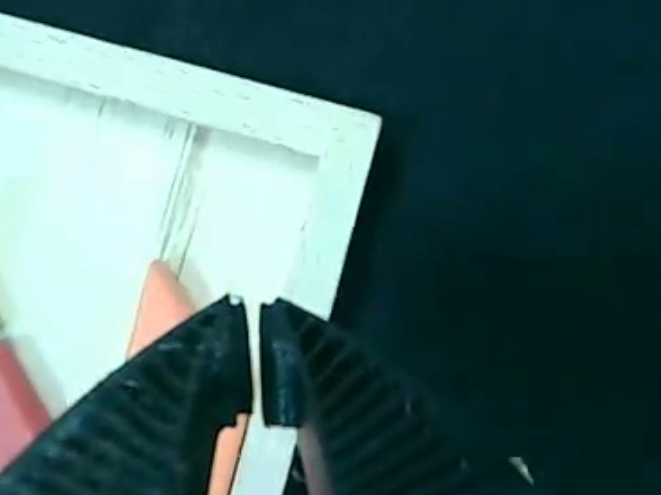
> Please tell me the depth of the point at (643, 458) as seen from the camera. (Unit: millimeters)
160 millimeters
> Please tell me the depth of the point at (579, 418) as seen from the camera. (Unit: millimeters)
160 millimeters
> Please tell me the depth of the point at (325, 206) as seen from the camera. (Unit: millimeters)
152 millimeters
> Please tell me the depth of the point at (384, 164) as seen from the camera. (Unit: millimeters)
158 millimeters
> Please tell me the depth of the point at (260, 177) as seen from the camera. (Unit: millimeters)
156 millimeters
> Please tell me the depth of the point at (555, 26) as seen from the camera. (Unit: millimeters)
156 millimeters
